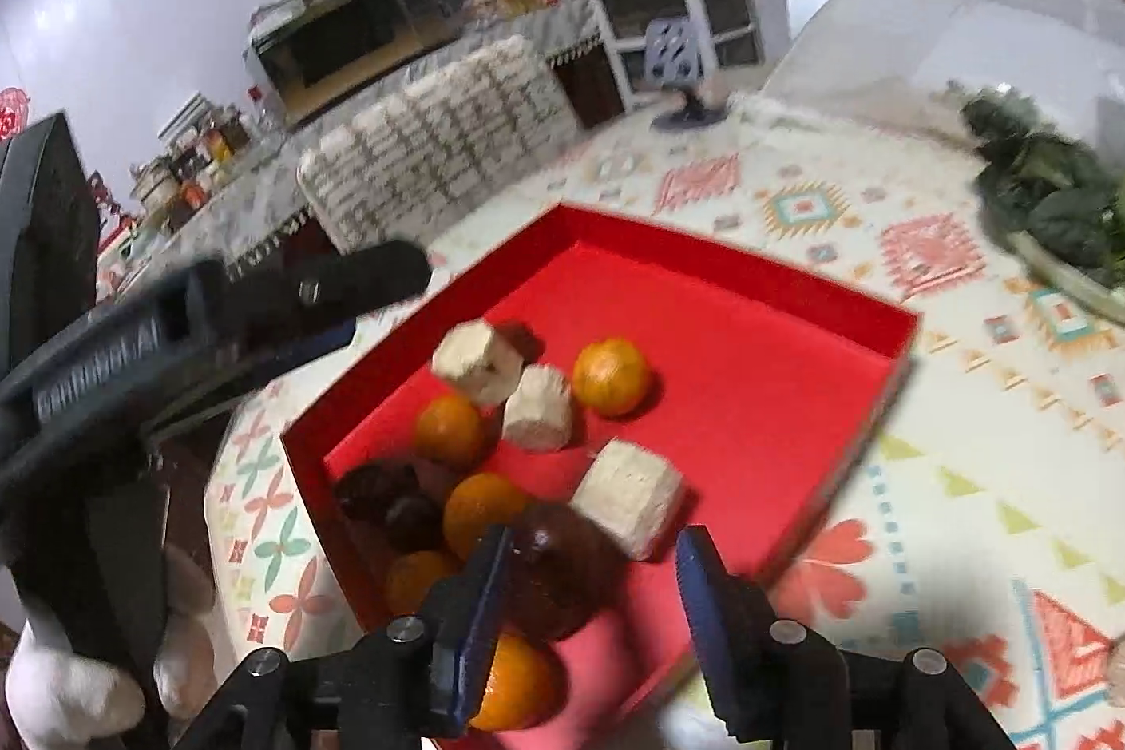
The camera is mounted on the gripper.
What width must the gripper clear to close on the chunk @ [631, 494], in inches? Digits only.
1.3
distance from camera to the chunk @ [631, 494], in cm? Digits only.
16.0
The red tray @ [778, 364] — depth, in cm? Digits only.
21.1
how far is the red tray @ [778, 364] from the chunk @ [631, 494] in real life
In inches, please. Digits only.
4.0
